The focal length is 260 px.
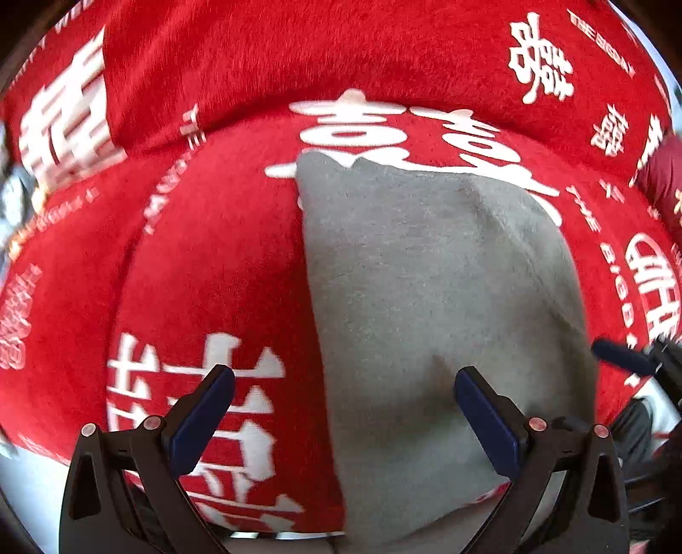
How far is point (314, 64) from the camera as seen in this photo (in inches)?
9.93

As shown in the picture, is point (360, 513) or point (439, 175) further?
point (439, 175)

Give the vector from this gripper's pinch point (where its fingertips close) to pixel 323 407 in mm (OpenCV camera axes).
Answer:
(-12, 43, 32)

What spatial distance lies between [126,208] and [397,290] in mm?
383

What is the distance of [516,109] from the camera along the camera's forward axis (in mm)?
304

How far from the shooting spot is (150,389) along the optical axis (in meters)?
0.163

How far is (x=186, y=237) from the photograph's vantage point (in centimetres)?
22.6

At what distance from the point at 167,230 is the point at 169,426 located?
0.251 m

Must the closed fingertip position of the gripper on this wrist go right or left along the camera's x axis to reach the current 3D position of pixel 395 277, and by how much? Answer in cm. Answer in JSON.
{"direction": "right", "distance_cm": 3.1}

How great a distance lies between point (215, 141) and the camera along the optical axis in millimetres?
325

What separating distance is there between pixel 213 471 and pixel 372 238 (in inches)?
8.21

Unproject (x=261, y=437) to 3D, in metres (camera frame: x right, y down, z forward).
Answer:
(-0.056, 0.102, 0.155)

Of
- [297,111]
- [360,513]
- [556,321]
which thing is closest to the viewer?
[360,513]

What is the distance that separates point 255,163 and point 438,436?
0.317 metres

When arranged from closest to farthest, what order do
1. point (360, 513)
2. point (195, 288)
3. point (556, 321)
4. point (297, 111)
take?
point (360, 513) < point (556, 321) < point (195, 288) < point (297, 111)

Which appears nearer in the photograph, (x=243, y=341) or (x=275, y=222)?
(x=243, y=341)

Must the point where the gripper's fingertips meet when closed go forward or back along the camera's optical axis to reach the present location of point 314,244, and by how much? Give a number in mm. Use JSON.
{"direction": "forward", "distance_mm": 31}

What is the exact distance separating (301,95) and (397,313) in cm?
35.8

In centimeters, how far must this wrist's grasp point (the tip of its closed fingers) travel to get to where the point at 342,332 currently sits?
1.4

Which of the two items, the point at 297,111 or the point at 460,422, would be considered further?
the point at 297,111

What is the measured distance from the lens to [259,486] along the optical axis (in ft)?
0.484

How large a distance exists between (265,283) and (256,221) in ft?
0.222

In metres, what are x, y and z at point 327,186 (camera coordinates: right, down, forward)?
(-0.012, -0.080, 0.192)

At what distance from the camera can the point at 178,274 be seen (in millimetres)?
206

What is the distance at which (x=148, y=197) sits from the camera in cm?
28.1

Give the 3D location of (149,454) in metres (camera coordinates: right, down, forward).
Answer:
(-0.055, 0.047, 0.048)

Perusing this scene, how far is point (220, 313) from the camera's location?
18.7cm
